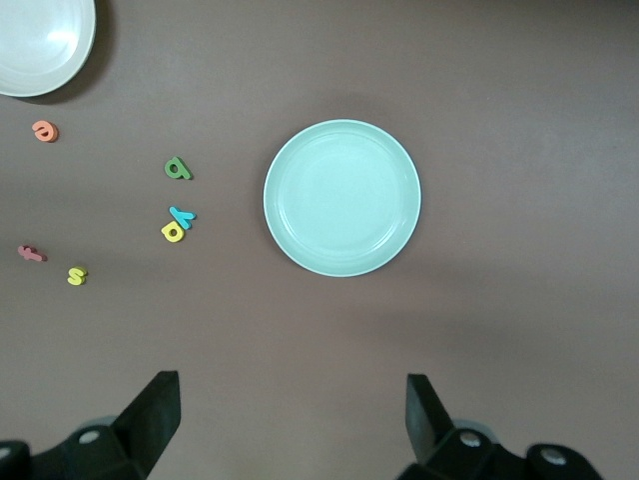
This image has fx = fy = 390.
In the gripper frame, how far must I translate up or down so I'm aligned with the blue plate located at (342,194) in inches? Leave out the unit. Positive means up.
+3.2
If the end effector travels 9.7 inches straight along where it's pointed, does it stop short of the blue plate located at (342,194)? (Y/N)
Y
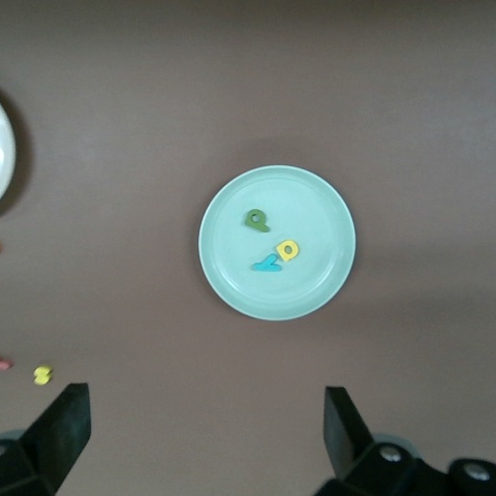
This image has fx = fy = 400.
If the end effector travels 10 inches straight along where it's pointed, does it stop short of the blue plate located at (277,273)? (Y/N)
Y
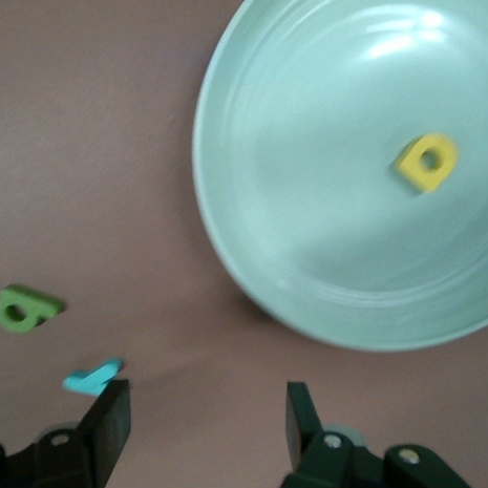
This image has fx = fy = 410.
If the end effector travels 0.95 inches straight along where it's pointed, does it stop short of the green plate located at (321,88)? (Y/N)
Y
